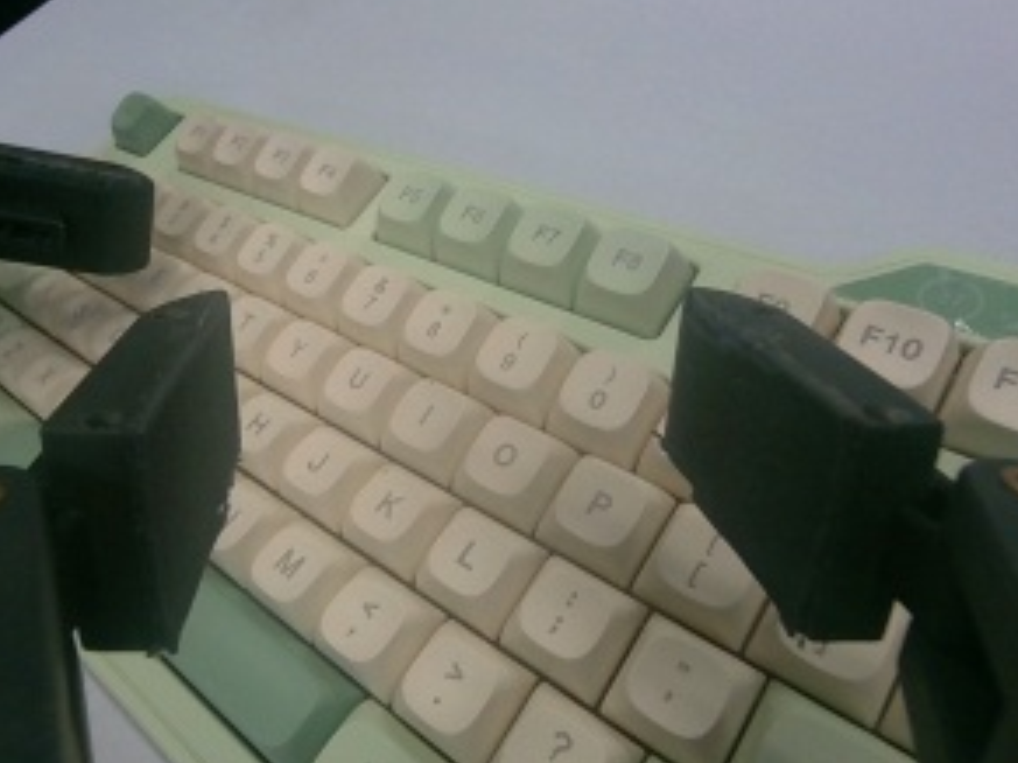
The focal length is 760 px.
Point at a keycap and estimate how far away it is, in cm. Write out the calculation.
Pixel: (285, 698)
Edges: (222, 713), (288, 632)
Size in pixels = √((288 − 222)² + (713 − 632)²) = 104 px
Actual size ≈ 1.7 cm
Distance from the camera = focal length × actual size / size in pixels = 760 × 1.7 / 104 = 12.4 cm
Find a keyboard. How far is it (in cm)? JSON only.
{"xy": [481, 603], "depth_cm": 12.6}
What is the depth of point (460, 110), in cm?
26.4
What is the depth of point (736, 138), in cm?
21.7
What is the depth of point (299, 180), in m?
0.20
